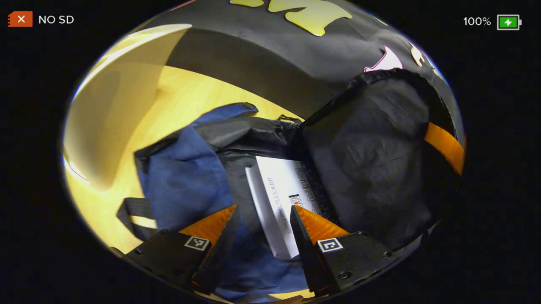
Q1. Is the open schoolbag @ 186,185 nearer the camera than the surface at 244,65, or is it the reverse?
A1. the open schoolbag @ 186,185

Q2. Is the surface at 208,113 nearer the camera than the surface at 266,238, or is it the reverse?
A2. the surface at 266,238

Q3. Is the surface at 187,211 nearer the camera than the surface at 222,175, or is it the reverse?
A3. the surface at 187,211

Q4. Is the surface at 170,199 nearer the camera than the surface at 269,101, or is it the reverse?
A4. the surface at 170,199

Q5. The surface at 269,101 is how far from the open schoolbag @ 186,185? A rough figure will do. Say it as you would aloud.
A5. forty-four centimetres

